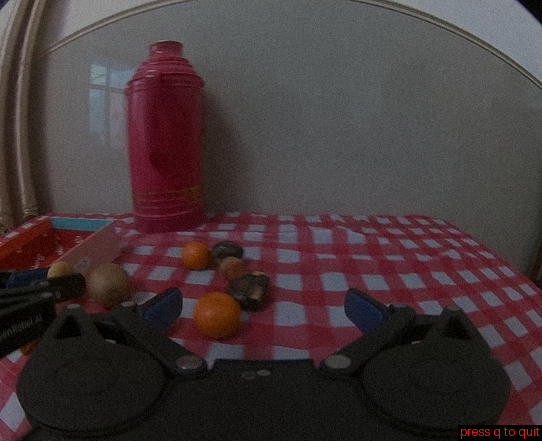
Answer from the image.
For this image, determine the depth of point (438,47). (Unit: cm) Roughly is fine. around 40 cm
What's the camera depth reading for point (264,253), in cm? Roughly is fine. around 38 cm
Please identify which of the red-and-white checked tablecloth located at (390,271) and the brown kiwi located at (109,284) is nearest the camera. the brown kiwi
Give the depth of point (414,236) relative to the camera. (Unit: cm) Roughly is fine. around 44 cm
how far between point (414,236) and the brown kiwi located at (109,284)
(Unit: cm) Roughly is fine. around 51 cm
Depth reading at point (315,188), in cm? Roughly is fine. around 56 cm
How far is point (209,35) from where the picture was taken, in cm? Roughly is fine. around 44 cm
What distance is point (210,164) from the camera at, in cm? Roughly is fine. around 55 cm
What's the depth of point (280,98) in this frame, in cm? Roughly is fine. around 49 cm
